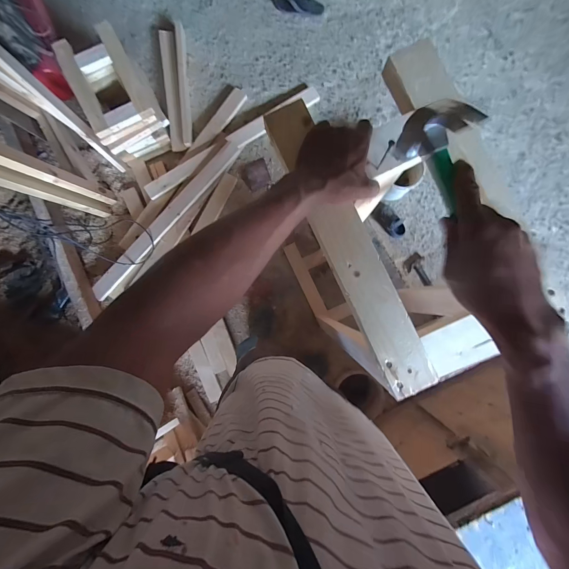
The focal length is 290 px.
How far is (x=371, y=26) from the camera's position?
1437mm

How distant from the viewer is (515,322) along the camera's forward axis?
0.26 m

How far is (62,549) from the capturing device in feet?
0.40

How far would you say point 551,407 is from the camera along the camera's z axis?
241 millimetres

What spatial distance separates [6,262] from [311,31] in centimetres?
180.6

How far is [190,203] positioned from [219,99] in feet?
1.85

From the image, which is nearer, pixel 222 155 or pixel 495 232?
pixel 495 232

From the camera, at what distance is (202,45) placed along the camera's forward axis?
1452 millimetres

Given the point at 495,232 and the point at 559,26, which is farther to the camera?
the point at 559,26

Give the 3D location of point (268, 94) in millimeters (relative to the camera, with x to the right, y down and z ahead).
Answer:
(-81, -952, 1451)

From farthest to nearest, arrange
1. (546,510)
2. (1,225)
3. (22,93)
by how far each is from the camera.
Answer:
(1,225)
(22,93)
(546,510)

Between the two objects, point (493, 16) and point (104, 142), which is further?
point (493, 16)

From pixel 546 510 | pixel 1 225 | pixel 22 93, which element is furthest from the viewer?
pixel 1 225

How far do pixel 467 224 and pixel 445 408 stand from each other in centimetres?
116.8

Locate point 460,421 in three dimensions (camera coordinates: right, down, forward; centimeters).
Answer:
(65.8, 51.2, 107.7)

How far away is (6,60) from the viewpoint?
1.03 m

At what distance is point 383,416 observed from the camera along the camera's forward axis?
4.173ft

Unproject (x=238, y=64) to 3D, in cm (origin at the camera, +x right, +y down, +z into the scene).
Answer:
(-23.4, -110.9, 145.9)

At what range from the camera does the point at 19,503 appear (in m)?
0.12

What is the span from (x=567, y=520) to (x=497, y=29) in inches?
80.22

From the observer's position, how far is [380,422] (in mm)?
1236

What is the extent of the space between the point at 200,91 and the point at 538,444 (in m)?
1.76

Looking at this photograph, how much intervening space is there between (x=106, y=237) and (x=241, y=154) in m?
0.77
